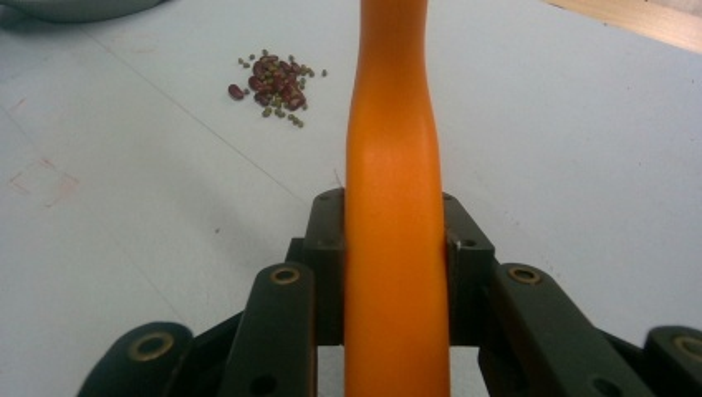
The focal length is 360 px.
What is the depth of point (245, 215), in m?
0.220
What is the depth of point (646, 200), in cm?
21.6
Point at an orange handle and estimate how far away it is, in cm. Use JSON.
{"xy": [396, 328], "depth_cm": 7.3}
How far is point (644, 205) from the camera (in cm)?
21.5
